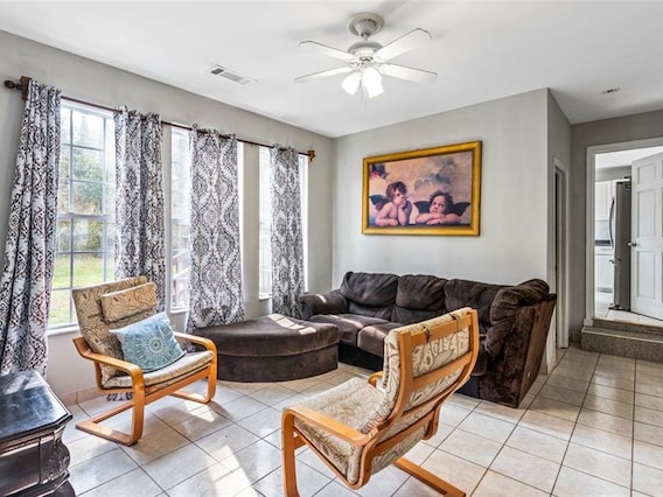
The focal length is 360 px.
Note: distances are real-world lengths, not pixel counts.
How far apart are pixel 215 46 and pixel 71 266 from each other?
208 cm

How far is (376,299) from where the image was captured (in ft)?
13.8

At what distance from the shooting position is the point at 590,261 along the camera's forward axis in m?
4.34

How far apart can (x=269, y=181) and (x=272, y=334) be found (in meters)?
1.91

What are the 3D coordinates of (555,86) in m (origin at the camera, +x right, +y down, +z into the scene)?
(2.08, -1.50, 3.28)

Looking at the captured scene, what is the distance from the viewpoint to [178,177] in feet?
11.9

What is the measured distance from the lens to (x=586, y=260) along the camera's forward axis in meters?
4.36

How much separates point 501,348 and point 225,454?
209cm

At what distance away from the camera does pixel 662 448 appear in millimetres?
2193

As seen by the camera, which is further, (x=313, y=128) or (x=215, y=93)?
(x=313, y=128)

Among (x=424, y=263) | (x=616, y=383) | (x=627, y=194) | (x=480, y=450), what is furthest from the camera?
(x=627, y=194)

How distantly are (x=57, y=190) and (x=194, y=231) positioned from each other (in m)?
1.10

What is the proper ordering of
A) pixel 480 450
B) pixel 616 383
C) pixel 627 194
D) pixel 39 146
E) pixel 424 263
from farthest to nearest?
pixel 627 194 > pixel 424 263 > pixel 616 383 > pixel 39 146 > pixel 480 450

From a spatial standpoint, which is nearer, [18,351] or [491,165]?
[18,351]

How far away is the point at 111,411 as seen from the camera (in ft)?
8.72

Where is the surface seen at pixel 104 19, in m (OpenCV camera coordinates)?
(-1.48, -1.50, 2.42)

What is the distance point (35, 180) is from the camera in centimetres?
260

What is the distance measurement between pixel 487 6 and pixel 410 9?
0.46 metres

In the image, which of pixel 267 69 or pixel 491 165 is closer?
pixel 267 69

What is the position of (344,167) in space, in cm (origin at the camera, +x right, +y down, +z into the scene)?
(20, -113, 505)

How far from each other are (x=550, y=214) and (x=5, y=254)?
4.41m

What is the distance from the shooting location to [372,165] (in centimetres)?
468

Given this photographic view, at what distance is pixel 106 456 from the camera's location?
2209mm
